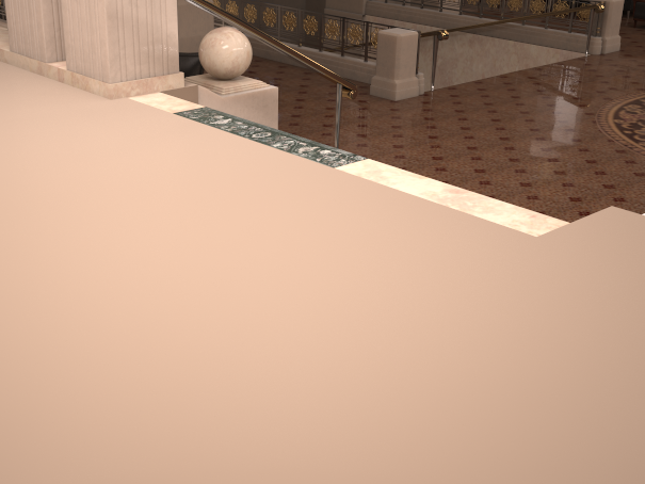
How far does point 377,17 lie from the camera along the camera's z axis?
18.1 meters

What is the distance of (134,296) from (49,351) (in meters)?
0.59

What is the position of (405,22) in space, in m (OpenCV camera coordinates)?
(1.52, -4.02, 17.59)

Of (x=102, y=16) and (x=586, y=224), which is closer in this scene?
(x=586, y=224)

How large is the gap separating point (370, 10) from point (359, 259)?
14.1m

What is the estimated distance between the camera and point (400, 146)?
10111 mm

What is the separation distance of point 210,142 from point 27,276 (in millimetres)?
2433

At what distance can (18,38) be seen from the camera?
866cm

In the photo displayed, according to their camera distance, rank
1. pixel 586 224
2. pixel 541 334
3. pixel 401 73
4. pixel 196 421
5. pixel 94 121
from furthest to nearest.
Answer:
pixel 401 73 → pixel 94 121 → pixel 586 224 → pixel 541 334 → pixel 196 421

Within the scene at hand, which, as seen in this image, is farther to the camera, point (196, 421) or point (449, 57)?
point (449, 57)

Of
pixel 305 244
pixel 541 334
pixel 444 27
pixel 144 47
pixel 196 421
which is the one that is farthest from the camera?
pixel 444 27

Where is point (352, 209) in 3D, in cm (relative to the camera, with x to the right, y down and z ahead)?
(17, -19, 547)

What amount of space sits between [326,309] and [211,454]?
1.22 metres

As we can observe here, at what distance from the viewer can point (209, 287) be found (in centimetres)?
442

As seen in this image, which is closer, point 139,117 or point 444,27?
point 139,117

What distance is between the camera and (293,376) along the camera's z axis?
3.68 metres

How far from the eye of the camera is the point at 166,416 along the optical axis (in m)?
3.39

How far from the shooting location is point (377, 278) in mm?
4575

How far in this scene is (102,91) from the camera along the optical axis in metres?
7.78

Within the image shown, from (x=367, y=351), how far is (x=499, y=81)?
32.4 feet

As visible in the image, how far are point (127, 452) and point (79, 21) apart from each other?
545 centimetres

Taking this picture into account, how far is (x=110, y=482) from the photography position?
301 cm

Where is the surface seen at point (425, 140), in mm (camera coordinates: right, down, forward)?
(1122, -1103, 10365)
